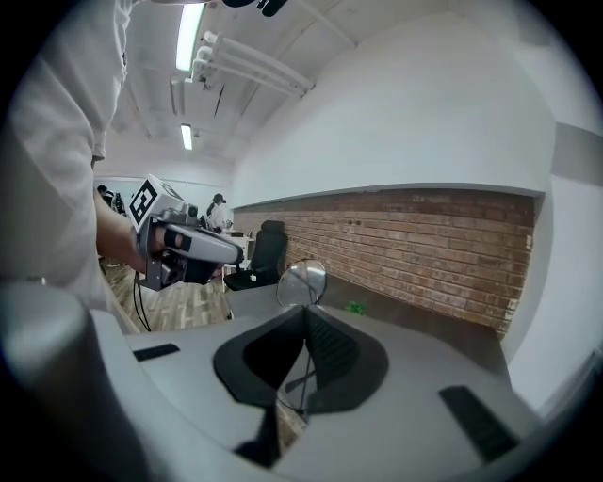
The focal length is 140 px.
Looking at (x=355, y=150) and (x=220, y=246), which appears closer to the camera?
(x=220, y=246)

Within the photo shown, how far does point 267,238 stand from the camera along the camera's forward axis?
6.003ft

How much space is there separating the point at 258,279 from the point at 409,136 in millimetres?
1837

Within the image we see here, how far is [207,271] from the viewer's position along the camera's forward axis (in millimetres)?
208

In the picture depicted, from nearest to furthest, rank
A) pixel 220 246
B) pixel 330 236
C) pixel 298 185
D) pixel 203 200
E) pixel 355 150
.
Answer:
1. pixel 220 246
2. pixel 355 150
3. pixel 330 236
4. pixel 298 185
5. pixel 203 200

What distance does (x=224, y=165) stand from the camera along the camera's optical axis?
14.081 feet

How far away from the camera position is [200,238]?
0.527 feet

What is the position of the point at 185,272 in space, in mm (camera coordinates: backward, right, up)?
(-197, -204, -65)

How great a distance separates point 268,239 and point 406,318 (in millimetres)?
1622

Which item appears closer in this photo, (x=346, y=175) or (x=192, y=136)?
(x=346, y=175)

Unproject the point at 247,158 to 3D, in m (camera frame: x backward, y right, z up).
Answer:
(-3.103, -1.405, 1.857)

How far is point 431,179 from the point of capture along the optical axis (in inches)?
20.85

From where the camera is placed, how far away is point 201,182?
389.6cm

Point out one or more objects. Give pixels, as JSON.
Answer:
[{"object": "round lens", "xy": [302, 281]}]

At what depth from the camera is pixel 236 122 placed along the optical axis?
2436mm

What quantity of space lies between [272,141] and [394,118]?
1849 millimetres

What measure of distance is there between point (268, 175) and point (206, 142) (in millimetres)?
3097

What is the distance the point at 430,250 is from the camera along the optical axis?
0.631 m
